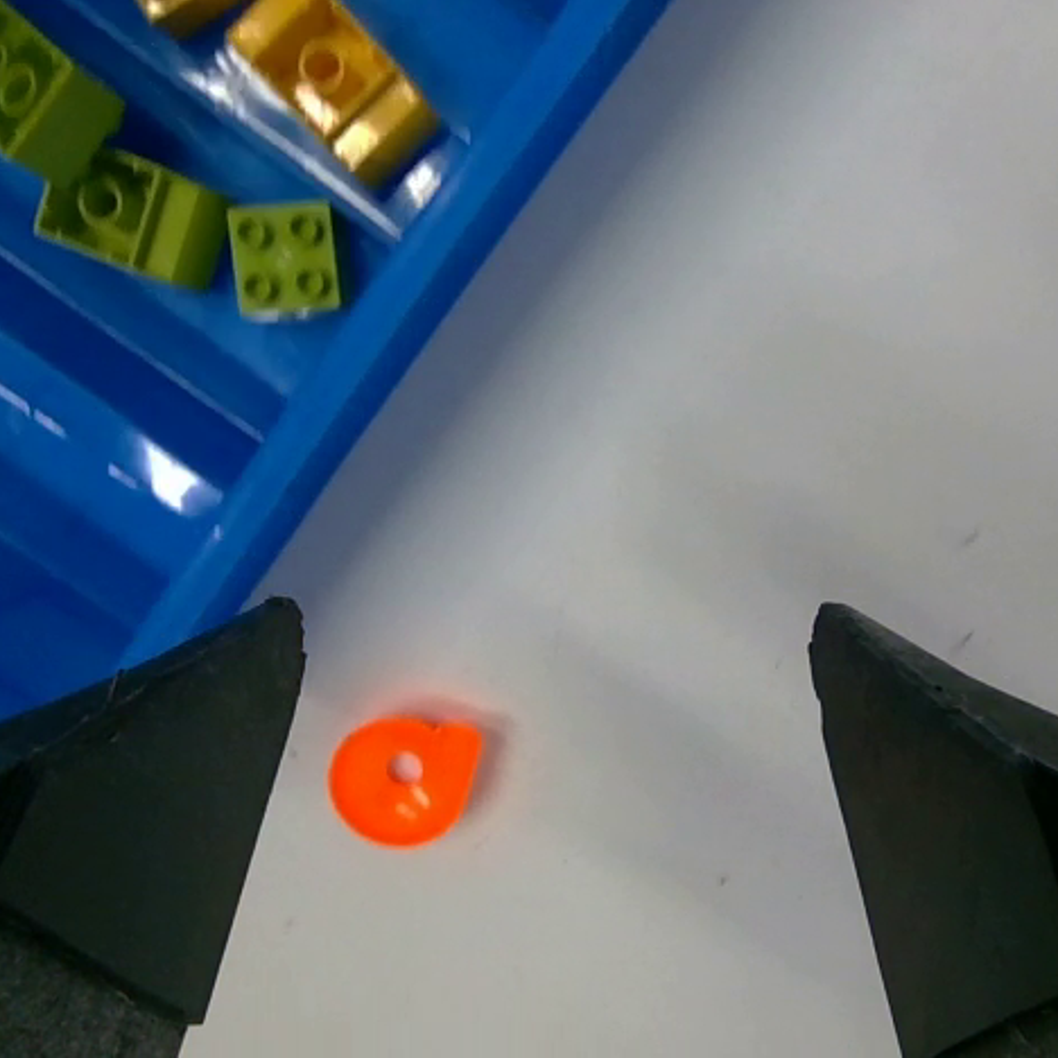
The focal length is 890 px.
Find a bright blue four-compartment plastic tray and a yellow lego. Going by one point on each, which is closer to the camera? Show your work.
Bright blue four-compartment plastic tray: pixel (87, 453), depth ≈ 30.0 cm
Yellow lego: pixel (299, 39), depth ≈ 25.9 cm
Comparison: 25.9 < 30.0
Answer: yellow lego
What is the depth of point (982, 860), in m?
0.084
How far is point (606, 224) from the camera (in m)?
0.290
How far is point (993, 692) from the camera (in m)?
0.100
